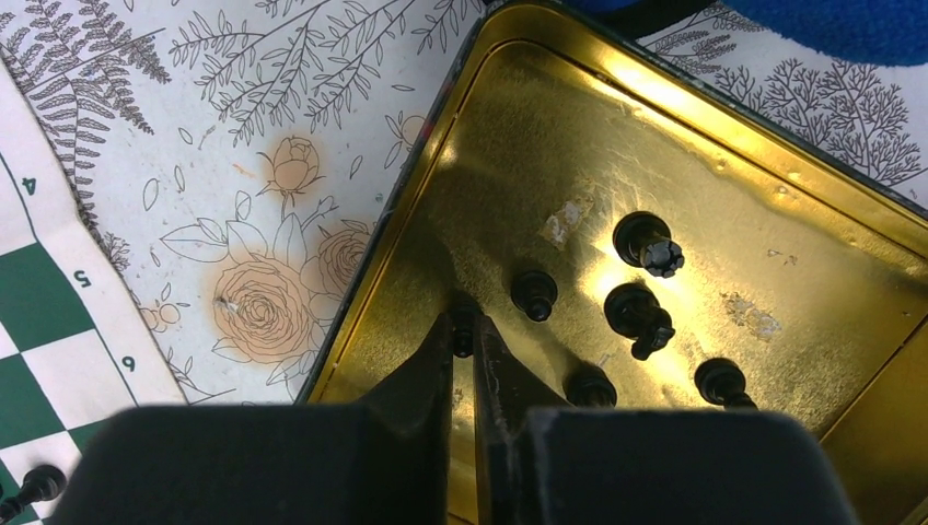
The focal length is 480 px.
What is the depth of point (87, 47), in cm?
15.7
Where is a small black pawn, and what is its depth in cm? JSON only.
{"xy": [720, 376], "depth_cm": 16.2}
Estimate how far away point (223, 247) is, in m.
0.173
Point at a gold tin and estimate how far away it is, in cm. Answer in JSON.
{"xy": [578, 137], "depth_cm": 15.0}
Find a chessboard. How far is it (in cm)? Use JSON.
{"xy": [82, 361], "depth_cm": 18.8}
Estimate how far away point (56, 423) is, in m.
0.197
